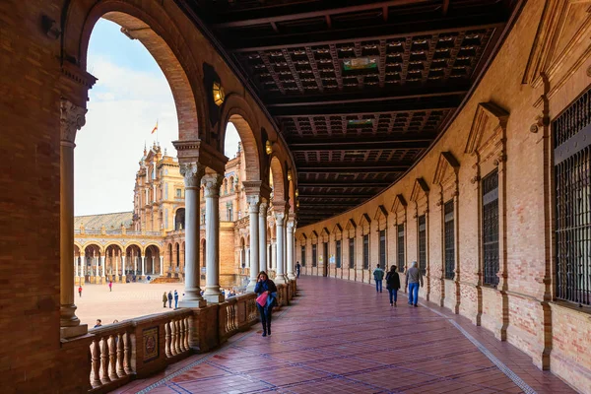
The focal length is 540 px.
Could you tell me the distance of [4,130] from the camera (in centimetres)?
505

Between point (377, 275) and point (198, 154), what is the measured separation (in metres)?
14.9

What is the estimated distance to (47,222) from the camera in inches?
218

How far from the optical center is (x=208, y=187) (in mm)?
11062

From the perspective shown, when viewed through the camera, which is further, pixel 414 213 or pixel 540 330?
pixel 414 213

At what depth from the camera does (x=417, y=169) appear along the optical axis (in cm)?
2186

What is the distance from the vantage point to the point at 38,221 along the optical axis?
5.40 meters

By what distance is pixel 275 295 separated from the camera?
1138 cm

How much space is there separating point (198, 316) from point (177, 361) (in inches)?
38.7

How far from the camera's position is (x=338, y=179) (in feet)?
91.5

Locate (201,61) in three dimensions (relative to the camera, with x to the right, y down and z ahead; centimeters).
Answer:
(-172, -247, 990)

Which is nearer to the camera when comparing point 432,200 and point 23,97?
point 23,97

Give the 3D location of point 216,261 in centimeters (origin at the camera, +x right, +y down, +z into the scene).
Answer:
(-161, 131, 1105)

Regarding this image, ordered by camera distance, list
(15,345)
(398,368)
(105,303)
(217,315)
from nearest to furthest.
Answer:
(15,345) < (398,368) < (217,315) < (105,303)

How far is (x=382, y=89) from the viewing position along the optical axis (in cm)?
1377

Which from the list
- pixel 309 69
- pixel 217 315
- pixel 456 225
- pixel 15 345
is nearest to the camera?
pixel 15 345

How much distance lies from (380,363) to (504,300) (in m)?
3.16

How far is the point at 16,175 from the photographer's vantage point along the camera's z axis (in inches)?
203

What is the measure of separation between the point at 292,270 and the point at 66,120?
19.1 meters

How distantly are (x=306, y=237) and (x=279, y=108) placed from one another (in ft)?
132

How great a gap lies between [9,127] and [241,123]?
28.4ft

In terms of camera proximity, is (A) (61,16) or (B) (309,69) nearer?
(A) (61,16)

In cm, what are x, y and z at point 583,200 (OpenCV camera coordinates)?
(360, 4, 679)
